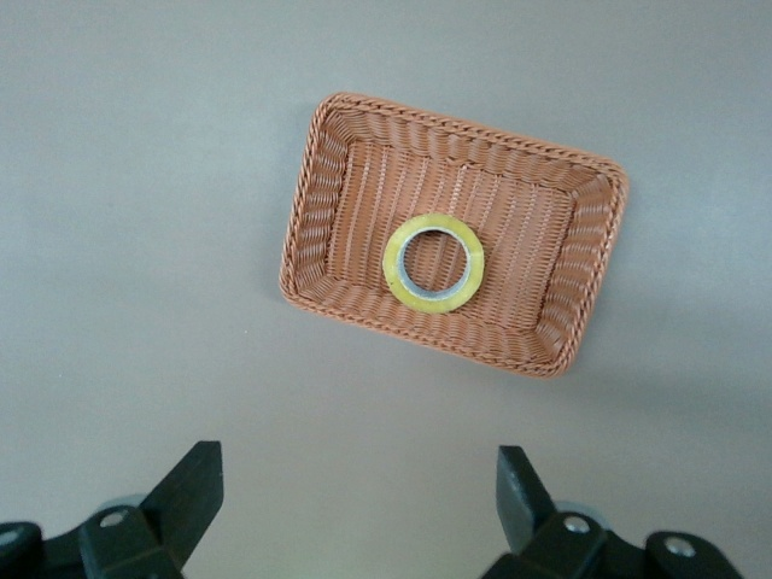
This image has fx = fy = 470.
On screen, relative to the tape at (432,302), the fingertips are lower.
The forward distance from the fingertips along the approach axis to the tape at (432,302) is 39.5 cm.
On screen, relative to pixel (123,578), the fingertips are higher.
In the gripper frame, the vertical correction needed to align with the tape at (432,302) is 1.9 cm up.
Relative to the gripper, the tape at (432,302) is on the right.
